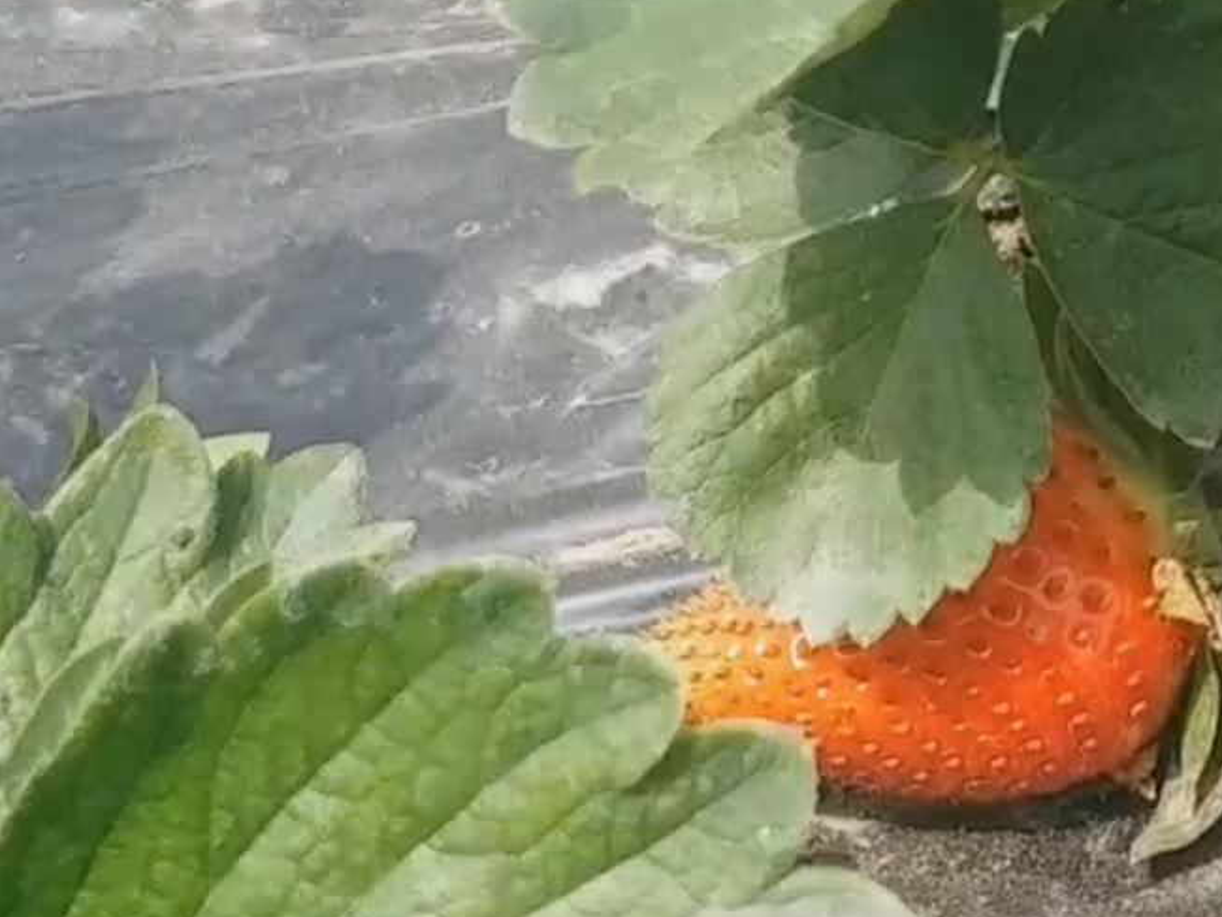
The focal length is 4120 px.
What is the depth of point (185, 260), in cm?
44.8
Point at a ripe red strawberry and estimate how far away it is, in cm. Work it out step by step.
Position in the image: (976, 658)
Edges: (691, 718), (1189, 622)
Size in pixels = √((1189 - 691)² + (718 - 622)²) = 507 px
Physical size ≈ 4.3 cm
Distance = focal length × physical size / size in pixels = 4120 × 4.3 / 507 = 34.9 cm
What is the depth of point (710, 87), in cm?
30.2
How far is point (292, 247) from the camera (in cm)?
45.1
